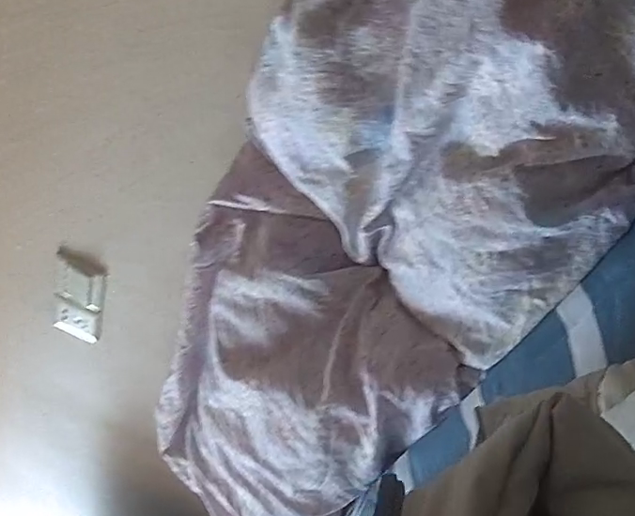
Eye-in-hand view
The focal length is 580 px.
Q1. Does the photo show a switch plate? True or false?
A1. True.

Q2. Estimate, in the real 3D scene, the distance from the spot at column 234, row 384 to the spot at column 46, row 183. Answer in inches. Reply in plain English.
A2. Estimated: 15.3 inches.

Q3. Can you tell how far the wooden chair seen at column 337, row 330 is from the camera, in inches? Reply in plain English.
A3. This photo doesn't show any wooden chair.

Q4. Is the spot at column 485, row 380 farther from the camera than the spot at column 140, row 159? True or false?
A4. False.

